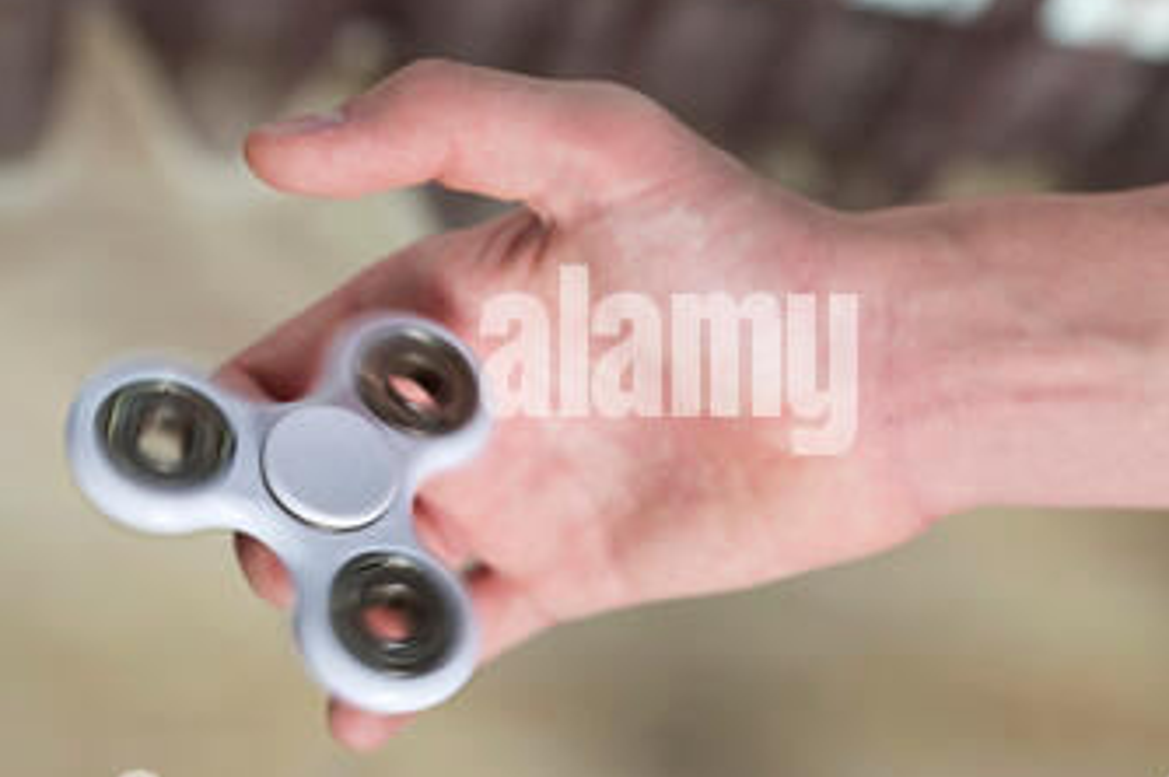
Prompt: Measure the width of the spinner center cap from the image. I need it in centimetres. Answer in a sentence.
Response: The true width of the spinner center cap is 2.2 centimetres.

